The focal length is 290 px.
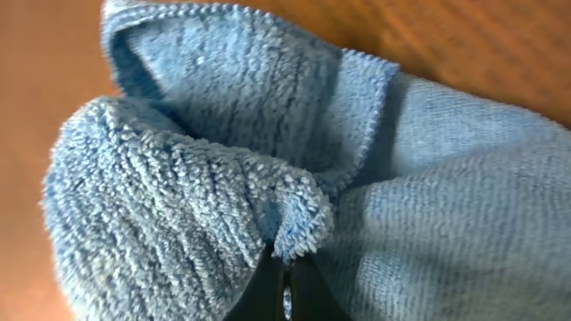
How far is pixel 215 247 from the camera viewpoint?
0.322ft

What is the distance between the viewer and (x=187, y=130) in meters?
0.11

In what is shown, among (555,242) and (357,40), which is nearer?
(555,242)

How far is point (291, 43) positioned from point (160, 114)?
0.177 ft

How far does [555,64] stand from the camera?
0.09 m

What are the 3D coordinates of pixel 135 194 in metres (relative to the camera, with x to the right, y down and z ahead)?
(-0.050, 0.012, 0.098)

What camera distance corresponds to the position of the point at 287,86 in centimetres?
10.3

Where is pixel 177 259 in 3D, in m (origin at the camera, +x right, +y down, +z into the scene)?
(-0.036, 0.034, 0.098)

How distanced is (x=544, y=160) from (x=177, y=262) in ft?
0.40

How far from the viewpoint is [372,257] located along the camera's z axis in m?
0.10

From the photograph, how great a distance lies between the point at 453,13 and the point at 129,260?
14.3 cm

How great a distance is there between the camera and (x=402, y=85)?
104 millimetres

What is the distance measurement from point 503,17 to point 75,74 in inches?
7.96

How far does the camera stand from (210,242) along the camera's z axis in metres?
0.10

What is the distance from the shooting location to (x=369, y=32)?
111 millimetres

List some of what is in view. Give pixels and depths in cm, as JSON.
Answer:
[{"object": "cloth", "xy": [197, 178], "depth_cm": 9.4}]
